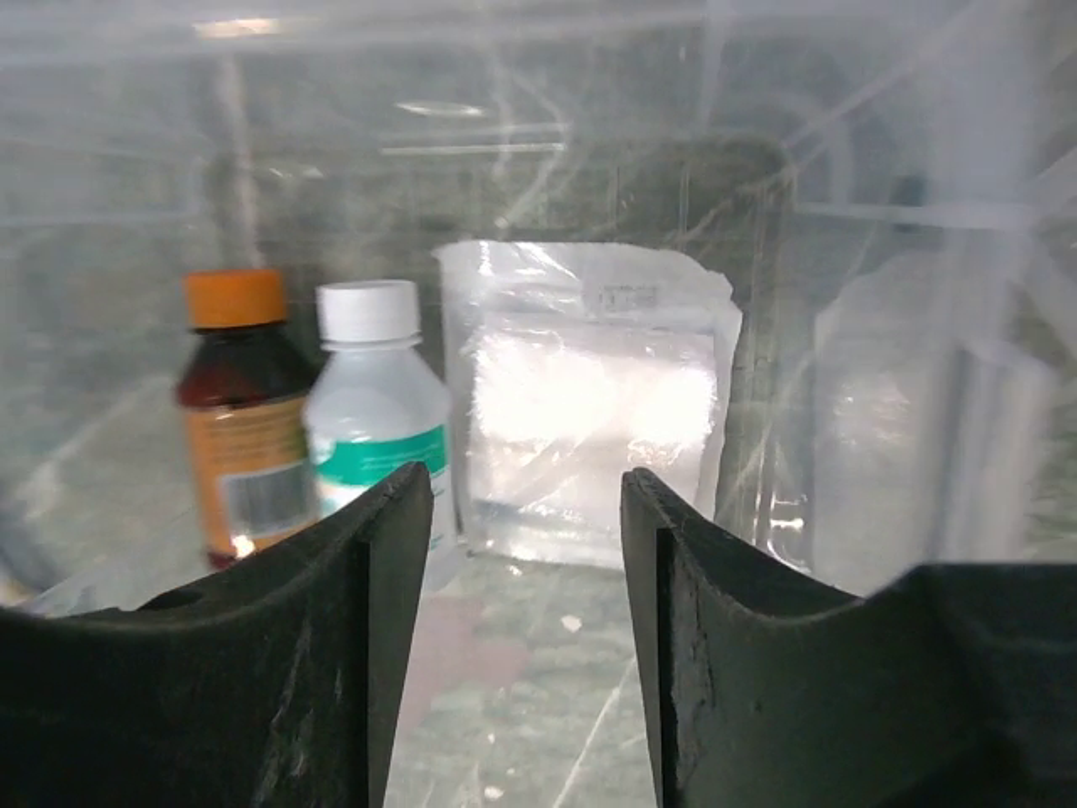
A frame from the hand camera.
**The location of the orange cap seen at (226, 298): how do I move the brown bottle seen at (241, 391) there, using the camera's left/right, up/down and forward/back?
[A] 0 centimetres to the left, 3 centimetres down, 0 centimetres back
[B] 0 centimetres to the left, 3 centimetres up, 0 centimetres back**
B

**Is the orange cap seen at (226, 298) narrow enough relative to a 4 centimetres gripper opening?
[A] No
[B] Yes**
B

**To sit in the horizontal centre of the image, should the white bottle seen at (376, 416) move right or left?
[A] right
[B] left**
A

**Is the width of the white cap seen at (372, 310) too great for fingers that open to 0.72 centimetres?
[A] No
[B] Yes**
B

